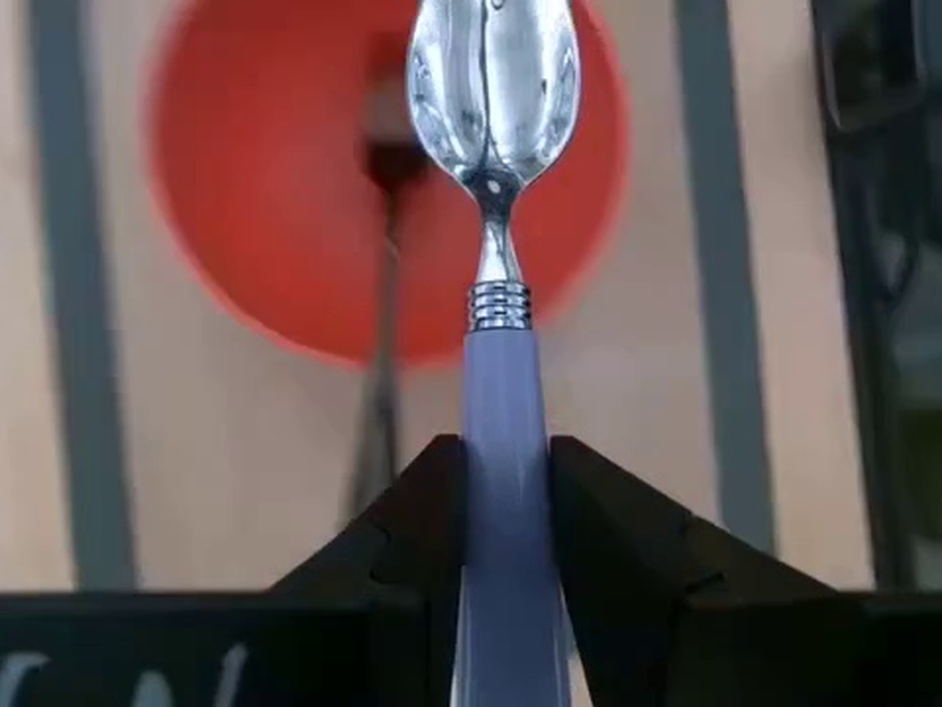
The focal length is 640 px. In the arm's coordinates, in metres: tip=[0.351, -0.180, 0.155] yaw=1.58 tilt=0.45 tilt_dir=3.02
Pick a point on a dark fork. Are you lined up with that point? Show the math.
Dark fork: at (385, 295)
Where the gripper would land: (511, 470)
Gap right in the image ≈ -0.027 m
Gap up in the image ≈ 0.051 m
Image right, in the arm's axes = (cos(yaw), sin(yaw)) = (cos(1.58), sin(1.58)) = (-0.009, 1.000)
Image up, in the arm's axes = (-sin(yaw), cos(yaw)) = (-1.000, -0.009)
Move = gap right × image right + gap up × image up = -0.027 × (-0.009, 1.000) + 0.051 × (-1.000, -0.009) = (-0.051, -0.027) m
Target = tip + move = (0.351, -0.180) + (-0.051, -0.027) = (0.300, -0.207) m
Distance to move = √((-0.051)² + (-0.027)²) = 0.058 m
Lined up (within 0.02 m)? 0.058 ≥ 0.02, so no
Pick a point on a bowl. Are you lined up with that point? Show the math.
Bowl: at (271, 177)
Where the gripper would land: (511, 470)
Gap right in the image ≈ -0.072 m
Gap up in the image ≈ 0.102 m
Image right, in the arm's axes = (cos(yaw), sin(yaw)) = (cos(1.58), sin(1.58)) = (-0.009, 1.000)
Image up, in the arm's axes = (-sin(yaw), cos(yaw)) = (-1.000, -0.009)
Move = gap right × image right + gap up × image up = -0.072 × (-0.009, 1.000) + 0.102 × (-1.000, -0.009) = (-0.101, -0.073) m
Target = tip + move = (0.351, -0.180) + (-0.101, -0.073) = (0.250, -0.253) m
Distance to move = √((-0.101)² + (-0.073)²) = 0.125 m
Lined up (within 0.02 m)? 0.125 ≥ 0.02, so no
